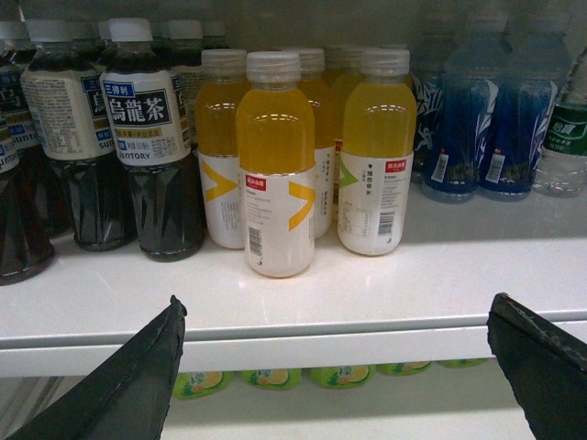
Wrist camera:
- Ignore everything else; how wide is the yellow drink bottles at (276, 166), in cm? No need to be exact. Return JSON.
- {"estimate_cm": 6}
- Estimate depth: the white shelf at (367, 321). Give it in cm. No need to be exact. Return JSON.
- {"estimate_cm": 29}
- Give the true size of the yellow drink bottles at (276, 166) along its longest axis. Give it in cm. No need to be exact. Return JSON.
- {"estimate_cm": 18}
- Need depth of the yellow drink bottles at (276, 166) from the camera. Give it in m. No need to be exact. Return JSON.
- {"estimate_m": 0.28}
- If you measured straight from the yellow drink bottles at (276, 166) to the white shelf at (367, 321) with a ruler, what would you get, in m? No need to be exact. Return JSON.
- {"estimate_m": 0.14}
